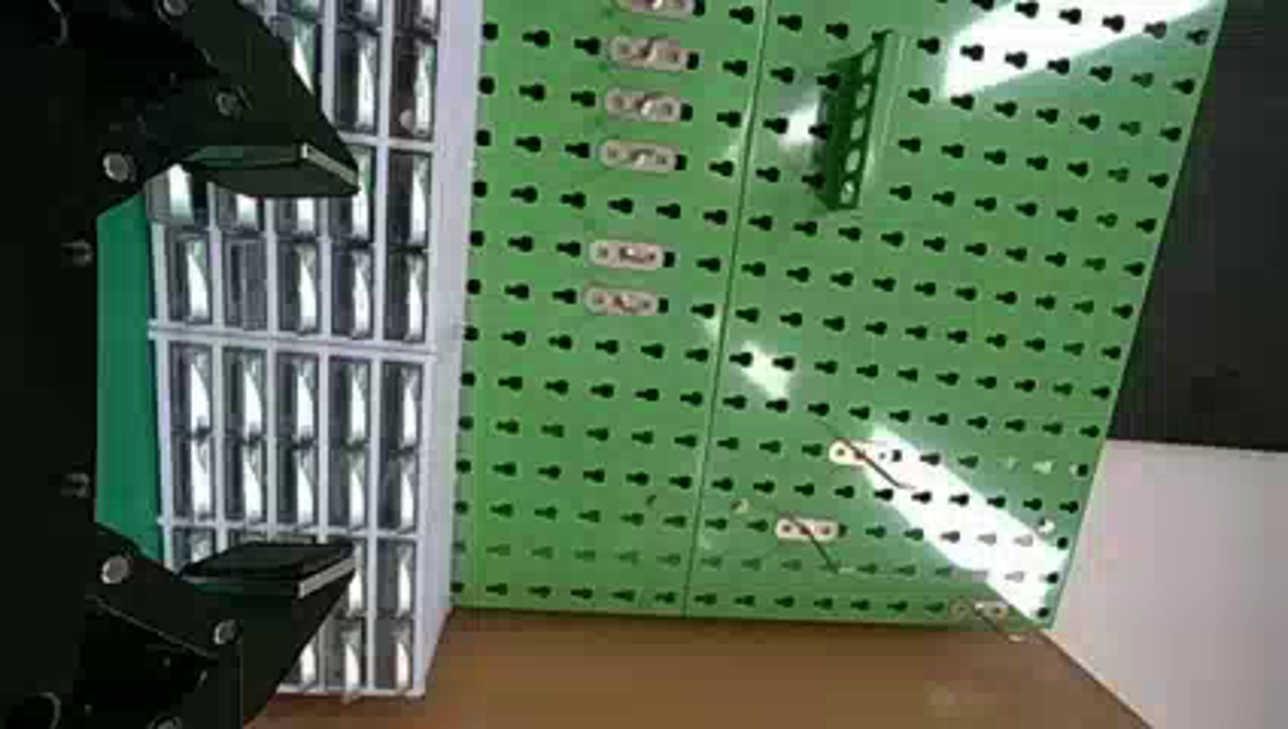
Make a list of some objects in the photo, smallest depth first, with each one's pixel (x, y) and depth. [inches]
1. white drawer organizer: [308, 353], 23.0 in
2. beige metal hook plate: [645, 53], 28.4 in
3. beige metal hook plate: [627, 104], 28.7 in
4. beige metal hook plate: [615, 153], 29.1 in
5. green metal bracket: [849, 113], 29.2 in
6. beige metal hook plate: [606, 253], 30.0 in
7. beige metal hook plate: [609, 302], 30.5 in
8. green pegboard: [800, 311], 31.6 in
9. beige metal hook plate: [849, 454], 33.6 in
10. beige metal hook plate: [788, 530], 34.2 in
11. beige metal hook plate: [994, 612], 36.6 in

